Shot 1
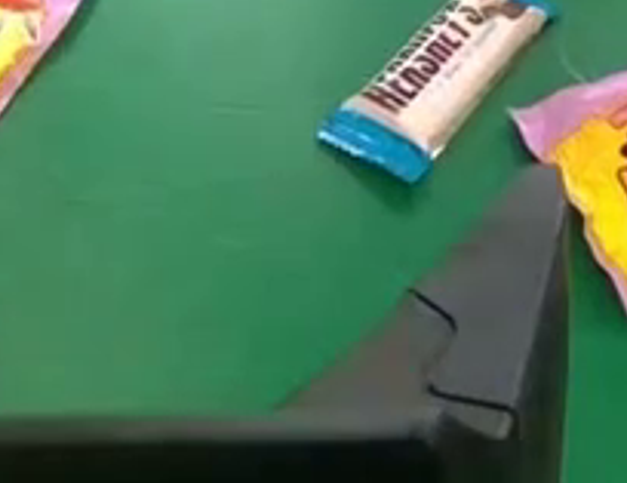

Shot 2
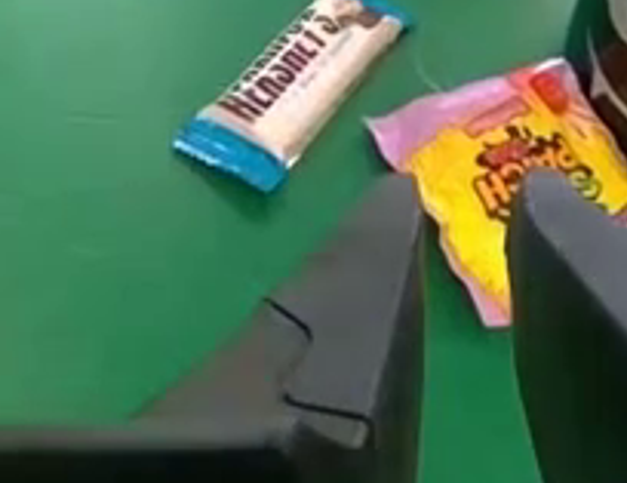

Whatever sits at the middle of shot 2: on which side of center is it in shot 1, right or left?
right
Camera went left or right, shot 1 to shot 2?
right
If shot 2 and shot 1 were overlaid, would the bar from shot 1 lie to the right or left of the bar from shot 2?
right
